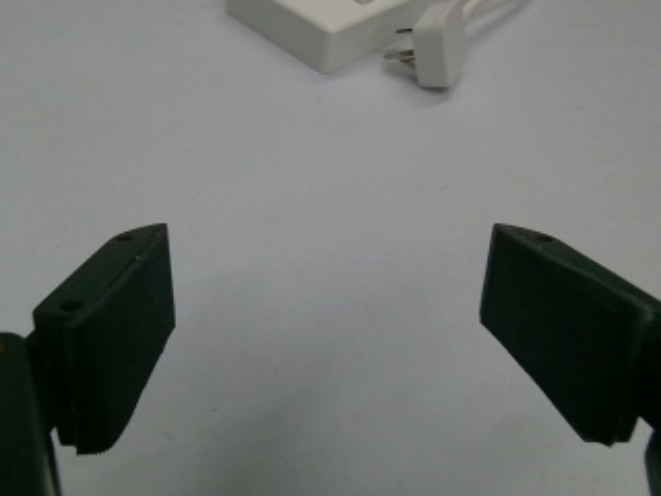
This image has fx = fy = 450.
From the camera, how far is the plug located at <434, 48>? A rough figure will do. Approx. 23 centimeters.
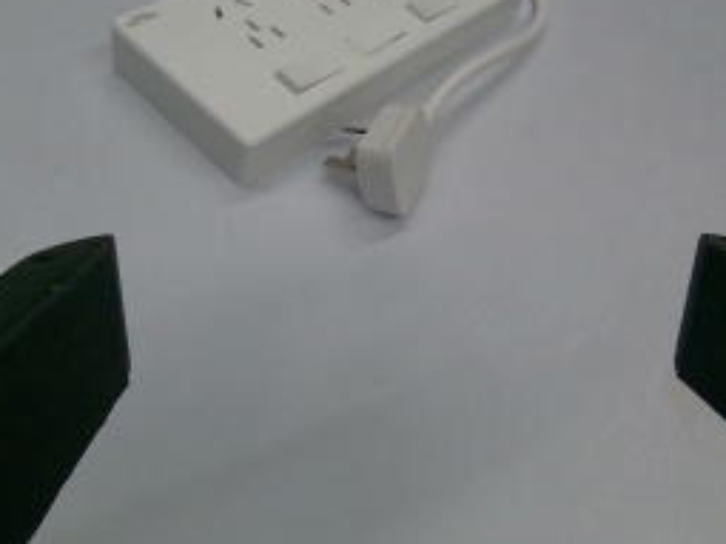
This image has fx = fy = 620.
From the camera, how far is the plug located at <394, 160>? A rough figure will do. Approx. 23 centimeters.
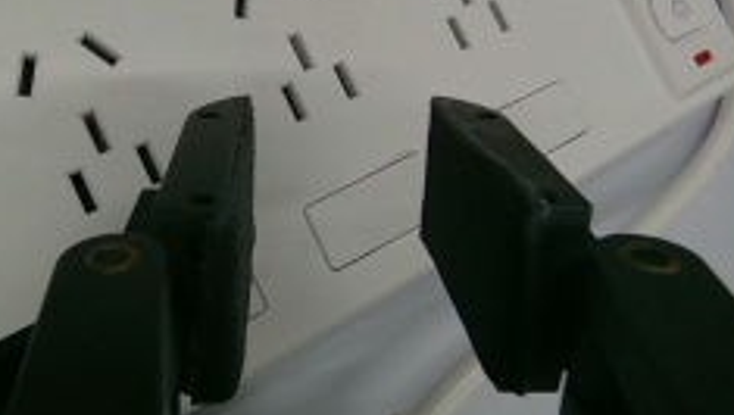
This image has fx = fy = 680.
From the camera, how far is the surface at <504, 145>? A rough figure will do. Approx. 9 centimeters.
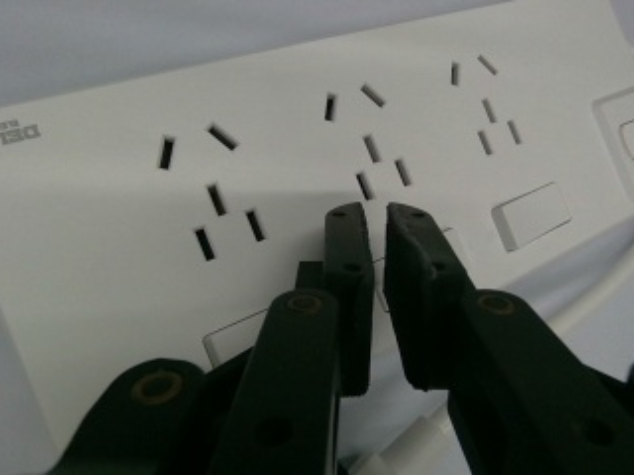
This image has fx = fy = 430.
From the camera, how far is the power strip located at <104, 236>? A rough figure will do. Approx. 10 centimeters.
